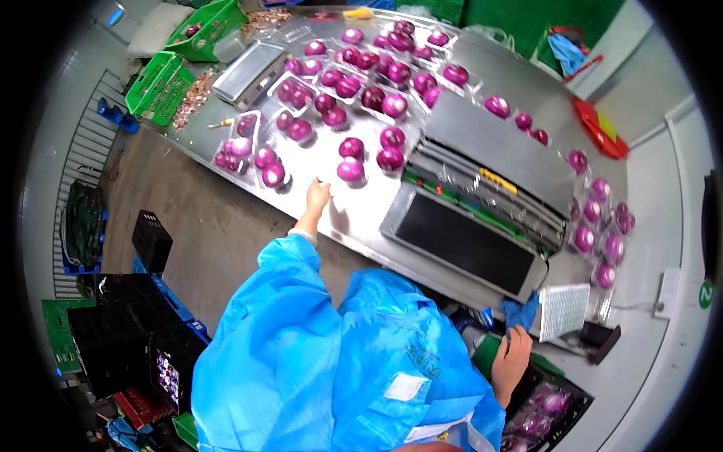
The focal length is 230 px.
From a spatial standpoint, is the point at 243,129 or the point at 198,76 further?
the point at 198,76

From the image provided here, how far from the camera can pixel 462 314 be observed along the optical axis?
110.8 centimetres

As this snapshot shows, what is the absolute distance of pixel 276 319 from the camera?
9.22 inches

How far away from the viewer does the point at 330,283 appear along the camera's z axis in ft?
4.940

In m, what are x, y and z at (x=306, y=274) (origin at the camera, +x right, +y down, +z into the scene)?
(-0.116, 0.090, 0.433)

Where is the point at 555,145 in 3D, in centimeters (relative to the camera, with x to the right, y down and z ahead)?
(72.2, -31.4, 62.1)

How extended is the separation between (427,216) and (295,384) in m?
0.565

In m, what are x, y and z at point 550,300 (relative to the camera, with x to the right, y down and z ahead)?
(0.633, 0.249, 0.577)

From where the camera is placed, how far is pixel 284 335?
0.206 meters

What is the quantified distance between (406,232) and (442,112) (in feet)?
1.201

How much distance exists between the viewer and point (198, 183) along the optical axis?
1626 mm

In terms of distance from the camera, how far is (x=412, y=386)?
0.170 metres

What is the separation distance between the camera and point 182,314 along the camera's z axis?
4.552ft

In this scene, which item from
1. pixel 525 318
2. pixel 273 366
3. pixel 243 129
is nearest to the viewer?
pixel 273 366

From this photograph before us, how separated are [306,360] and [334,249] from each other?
128.9cm

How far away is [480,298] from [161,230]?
8.235ft

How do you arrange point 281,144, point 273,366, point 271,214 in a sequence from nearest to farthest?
point 273,366 < point 281,144 < point 271,214

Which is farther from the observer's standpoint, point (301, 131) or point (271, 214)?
point (271, 214)

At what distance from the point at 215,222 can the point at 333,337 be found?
180.5 cm

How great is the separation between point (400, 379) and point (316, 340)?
0.089m

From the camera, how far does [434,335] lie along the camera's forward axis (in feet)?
0.922

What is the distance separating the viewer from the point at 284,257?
0.431 m
